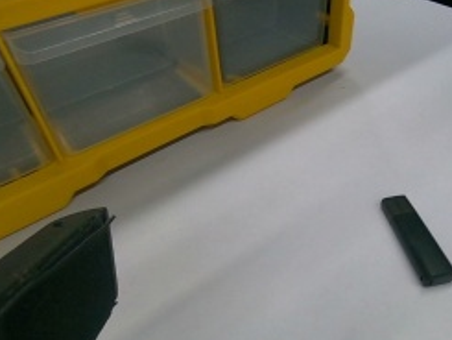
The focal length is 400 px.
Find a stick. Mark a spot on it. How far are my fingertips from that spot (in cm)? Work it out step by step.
Where the fingertips would meet: at (298, 224), depth ≈ 11.4 cm
Stick: at (419, 241), depth ≈ 21.9 cm
Forward = object depth − fingertip depth = 21.9 − 11.4 = 10.5 cm
Right of the fingertips ≈ 7.5 cm
Down from the fingertips ≈ 1.6 cm
Straight-line distance = √(forward² + right² + down²) = √(10.5² + 7.5² + 1.6²) = 13.0 cm
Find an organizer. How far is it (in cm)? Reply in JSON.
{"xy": [104, 87], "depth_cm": 24.4}
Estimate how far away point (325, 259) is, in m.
0.223
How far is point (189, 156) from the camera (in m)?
0.288
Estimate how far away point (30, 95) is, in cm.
21.4
